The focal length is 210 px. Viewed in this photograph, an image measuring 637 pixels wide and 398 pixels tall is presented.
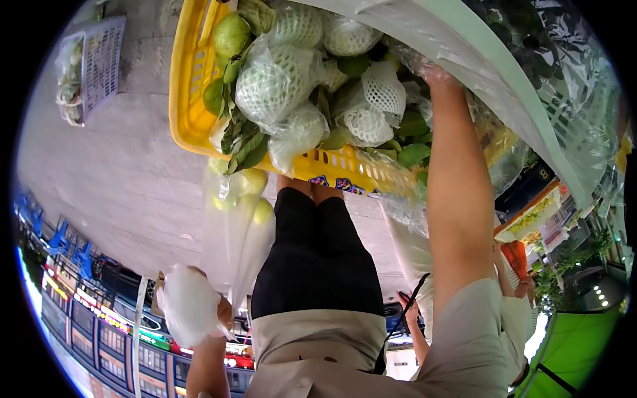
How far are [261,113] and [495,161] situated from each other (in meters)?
0.450

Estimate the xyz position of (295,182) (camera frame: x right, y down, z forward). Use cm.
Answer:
(-9.8, -5.2, 61.7)

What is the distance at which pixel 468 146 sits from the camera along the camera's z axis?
0.240 meters

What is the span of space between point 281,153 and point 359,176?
0.538 ft

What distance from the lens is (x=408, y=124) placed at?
1.310ft

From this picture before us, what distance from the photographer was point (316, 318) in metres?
0.390

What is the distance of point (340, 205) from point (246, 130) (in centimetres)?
45.4

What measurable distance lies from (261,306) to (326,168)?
355 millimetres

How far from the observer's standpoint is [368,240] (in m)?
1.658

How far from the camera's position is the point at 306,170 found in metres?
0.350

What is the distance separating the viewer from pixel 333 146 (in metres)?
0.368

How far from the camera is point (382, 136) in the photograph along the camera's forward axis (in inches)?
13.25

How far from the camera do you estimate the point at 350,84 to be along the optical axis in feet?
1.111

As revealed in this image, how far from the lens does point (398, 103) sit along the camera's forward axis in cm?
31.7

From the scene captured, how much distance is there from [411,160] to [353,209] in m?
0.981

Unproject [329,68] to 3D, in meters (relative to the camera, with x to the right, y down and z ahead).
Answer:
(0.003, -0.227, 0.302)

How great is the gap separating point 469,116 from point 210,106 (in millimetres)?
438

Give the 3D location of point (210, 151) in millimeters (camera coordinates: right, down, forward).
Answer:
(-189, -79, 286)
